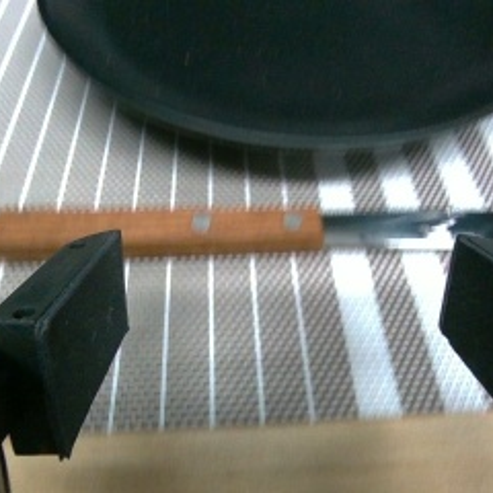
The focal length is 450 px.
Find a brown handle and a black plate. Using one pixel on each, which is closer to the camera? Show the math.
Brown handle: pixel (192, 231), depth ≈ 13.2 cm
Black plate: pixel (263, 72), depth ≈ 18.3 cm
Compare the depths: 13.2 < 18.3
Answer: brown handle
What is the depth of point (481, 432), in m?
0.113
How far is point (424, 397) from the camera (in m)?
0.117
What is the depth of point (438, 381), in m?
0.120
